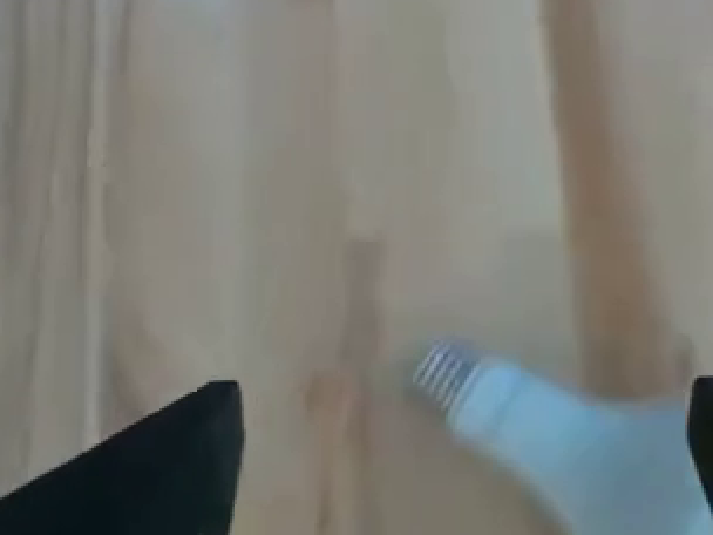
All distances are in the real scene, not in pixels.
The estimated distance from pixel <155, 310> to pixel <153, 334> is 9 mm.
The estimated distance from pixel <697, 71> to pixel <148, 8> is 248 mm.
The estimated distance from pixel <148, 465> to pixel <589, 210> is 278 mm.
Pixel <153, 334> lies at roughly 299 mm from the camera.
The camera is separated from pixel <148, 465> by 78 mm.
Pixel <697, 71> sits 344 mm from the camera.
